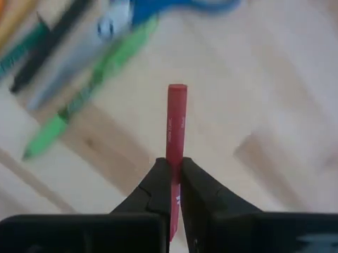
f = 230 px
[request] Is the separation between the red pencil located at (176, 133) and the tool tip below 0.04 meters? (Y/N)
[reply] Y
